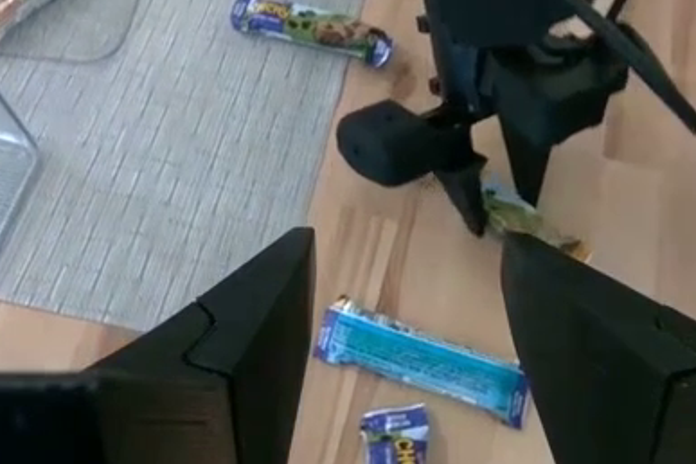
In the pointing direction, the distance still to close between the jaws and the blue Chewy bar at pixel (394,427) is 17.5 cm.
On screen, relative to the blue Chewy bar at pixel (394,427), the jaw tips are higher.
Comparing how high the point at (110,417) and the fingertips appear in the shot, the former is lower.
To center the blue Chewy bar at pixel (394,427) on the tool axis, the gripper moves 0.7 cm to the right and 21.3 cm down.
